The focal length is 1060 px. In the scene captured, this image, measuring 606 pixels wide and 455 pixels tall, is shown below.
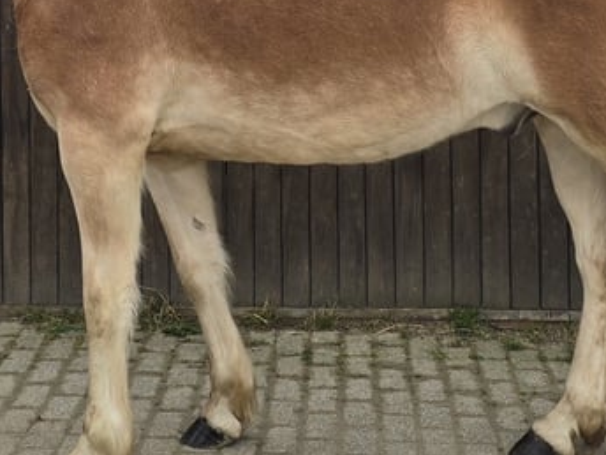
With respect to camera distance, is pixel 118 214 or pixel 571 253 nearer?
pixel 118 214

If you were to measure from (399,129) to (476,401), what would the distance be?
52.8 inches

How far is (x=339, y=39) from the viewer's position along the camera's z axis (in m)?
3.19

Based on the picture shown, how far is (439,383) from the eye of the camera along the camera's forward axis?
4.32 metres

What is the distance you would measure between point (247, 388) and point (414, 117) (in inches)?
46.4

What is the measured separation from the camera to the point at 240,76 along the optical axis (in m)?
3.25

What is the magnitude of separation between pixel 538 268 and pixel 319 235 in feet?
3.36

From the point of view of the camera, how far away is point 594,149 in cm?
317

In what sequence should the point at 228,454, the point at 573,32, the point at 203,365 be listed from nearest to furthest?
the point at 573,32 → the point at 228,454 → the point at 203,365

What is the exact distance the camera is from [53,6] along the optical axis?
10.5 ft

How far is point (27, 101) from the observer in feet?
16.4

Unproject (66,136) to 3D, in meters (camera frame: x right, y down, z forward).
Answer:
(-0.72, -0.28, 3.26)

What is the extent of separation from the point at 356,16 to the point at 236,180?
1.91m

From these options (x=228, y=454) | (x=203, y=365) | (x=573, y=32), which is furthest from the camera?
(x=203, y=365)

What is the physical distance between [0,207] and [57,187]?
0.96 ft

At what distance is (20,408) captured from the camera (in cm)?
414

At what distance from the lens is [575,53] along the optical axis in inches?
121

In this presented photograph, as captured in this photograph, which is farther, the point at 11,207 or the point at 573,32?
the point at 11,207

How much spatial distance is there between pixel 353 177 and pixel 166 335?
1.12 meters

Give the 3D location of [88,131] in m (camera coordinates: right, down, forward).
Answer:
(-0.65, -0.29, 3.22)

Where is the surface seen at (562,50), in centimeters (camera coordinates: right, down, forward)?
(77, -52, 308)

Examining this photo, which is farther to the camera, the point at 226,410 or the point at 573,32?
the point at 226,410

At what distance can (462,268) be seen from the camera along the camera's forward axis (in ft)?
16.3
